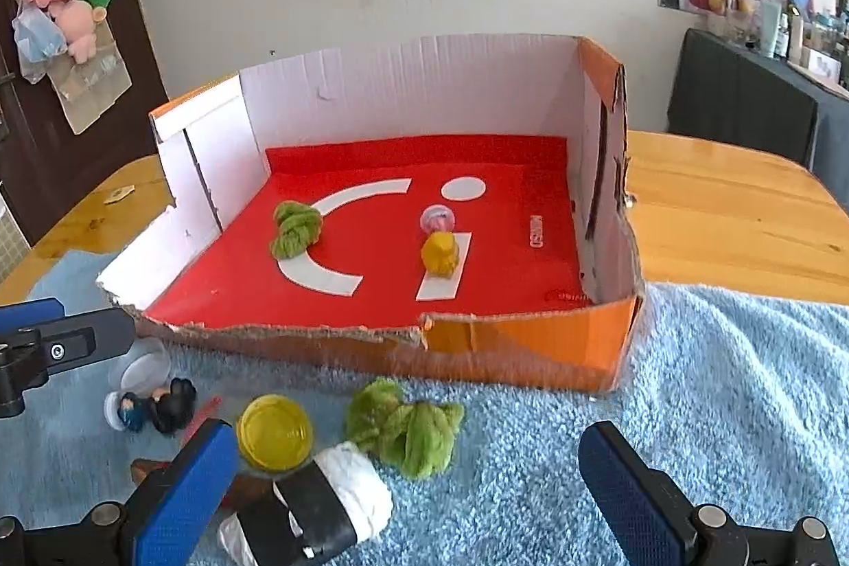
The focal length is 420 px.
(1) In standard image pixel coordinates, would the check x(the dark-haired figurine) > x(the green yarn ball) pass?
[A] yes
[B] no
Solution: B
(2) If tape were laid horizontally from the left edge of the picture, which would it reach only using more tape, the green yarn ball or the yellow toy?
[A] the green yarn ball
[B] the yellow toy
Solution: B
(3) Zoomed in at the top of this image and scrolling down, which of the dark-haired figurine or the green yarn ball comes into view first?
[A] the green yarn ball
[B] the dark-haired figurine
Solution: A
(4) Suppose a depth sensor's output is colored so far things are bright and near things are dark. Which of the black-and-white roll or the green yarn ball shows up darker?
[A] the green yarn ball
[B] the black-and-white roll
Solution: B
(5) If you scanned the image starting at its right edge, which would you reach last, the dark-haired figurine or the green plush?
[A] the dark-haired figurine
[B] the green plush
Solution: A
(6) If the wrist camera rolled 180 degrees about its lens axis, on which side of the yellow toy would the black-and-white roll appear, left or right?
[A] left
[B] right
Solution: B
